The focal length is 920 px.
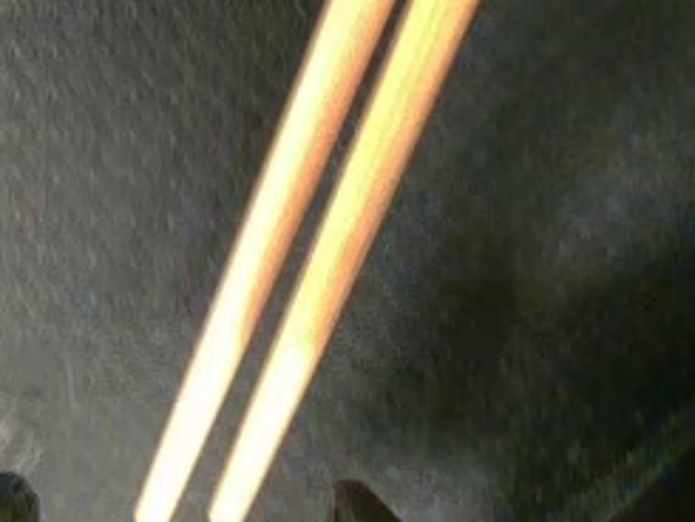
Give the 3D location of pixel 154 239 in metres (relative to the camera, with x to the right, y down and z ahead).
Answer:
(-0.031, -0.003, 0.147)

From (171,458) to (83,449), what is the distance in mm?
15

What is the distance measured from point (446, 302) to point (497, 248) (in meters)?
0.011

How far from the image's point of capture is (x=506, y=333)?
150 millimetres

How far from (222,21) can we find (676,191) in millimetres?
72

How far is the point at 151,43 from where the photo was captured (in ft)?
0.465

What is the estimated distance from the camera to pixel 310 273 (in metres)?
0.148

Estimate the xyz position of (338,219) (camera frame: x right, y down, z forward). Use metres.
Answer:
(-0.002, -0.007, 0.146)

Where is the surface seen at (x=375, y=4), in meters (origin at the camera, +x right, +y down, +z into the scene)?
(0.004, -0.039, 0.139)

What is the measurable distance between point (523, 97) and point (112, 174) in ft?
0.212

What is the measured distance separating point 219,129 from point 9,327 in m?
0.049

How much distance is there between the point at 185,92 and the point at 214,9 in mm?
14

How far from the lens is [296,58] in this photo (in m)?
0.142

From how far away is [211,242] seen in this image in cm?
14.7

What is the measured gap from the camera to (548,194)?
0.480 feet

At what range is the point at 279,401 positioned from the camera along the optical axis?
0.152 m

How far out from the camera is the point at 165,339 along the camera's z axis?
15.0cm

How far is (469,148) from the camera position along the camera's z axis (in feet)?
0.476
